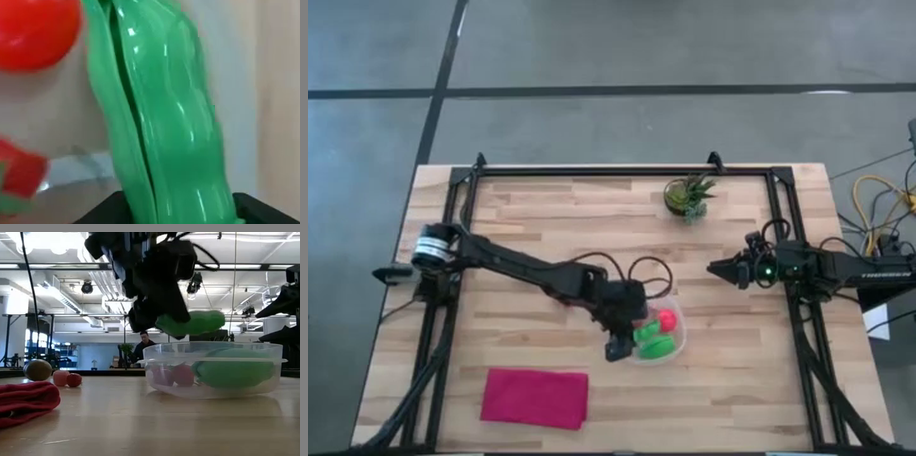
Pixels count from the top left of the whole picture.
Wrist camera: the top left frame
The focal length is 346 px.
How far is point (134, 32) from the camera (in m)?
0.092
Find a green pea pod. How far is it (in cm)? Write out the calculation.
Pixel: (163, 154)
Endpoints: (112, 153), (218, 127)
Size in the image = √((218 - 112)² + (153 - 127)²) = 109 px
Physical size ≈ 3.1 cm
Depth = focal length · physical size / size in the image = 346 · 3.1 / 109 = 9.8 cm
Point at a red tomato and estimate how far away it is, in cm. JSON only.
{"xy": [8, 5], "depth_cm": 13.7}
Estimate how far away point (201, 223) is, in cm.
8.9
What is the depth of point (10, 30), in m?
0.140
